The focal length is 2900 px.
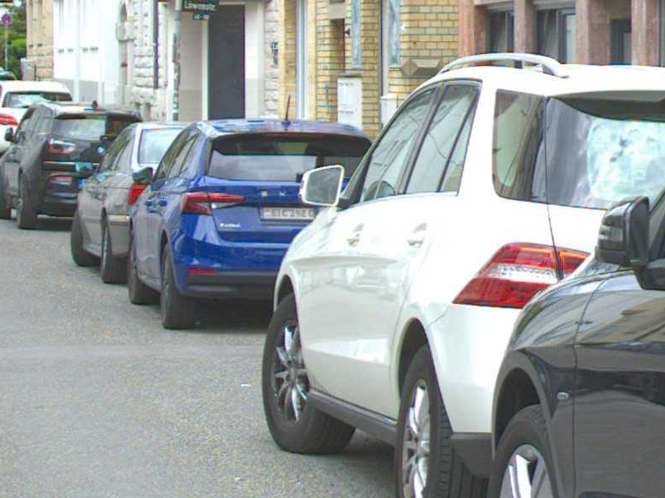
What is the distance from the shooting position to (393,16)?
1335 inches

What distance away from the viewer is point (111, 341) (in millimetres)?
18801

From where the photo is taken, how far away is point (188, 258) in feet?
66.1

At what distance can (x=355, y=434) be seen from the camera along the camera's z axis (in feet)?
41.6

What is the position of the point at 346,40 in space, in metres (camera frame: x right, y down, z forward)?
(0.18, -2.66, 37.27)

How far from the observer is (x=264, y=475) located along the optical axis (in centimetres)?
1229

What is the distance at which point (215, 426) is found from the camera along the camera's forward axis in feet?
46.1

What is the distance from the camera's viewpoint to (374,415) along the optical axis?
11342 mm

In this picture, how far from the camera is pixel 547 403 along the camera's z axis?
26.9 ft

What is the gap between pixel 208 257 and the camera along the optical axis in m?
19.5
